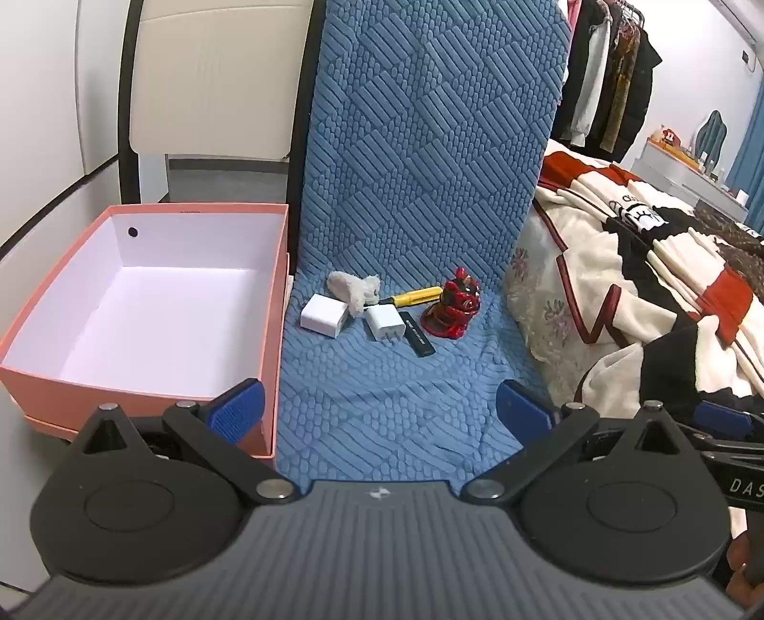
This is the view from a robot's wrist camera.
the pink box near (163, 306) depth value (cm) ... 45
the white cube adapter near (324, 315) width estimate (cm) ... 6
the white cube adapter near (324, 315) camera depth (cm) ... 47
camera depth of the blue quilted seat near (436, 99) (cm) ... 44
